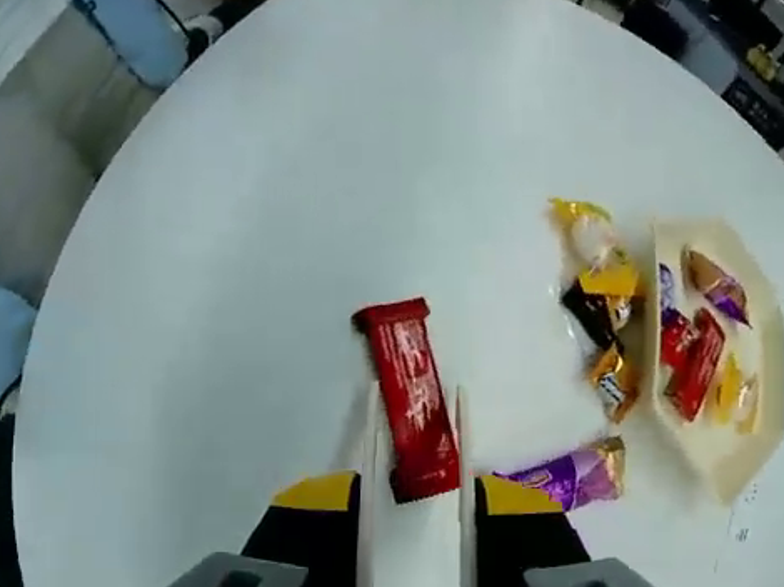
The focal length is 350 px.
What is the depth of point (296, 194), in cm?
19.0
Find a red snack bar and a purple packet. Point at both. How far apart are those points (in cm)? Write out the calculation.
Red snack bar: pixel (427, 456), depth ~ 14.8 cm
Purple packet: pixel (579, 477), depth ~ 14.9 cm
Offset in the image plane ~ 7.9 cm
Depth offset = 14.9 - 14.8 = 0.1 cm
Distance = sqrt(offset in the image plane**2 + depth offset**2) = sqrt(7.9**2 + 0.1**2) = 7.9 cm
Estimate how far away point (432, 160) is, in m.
0.207
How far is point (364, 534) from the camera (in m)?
0.068
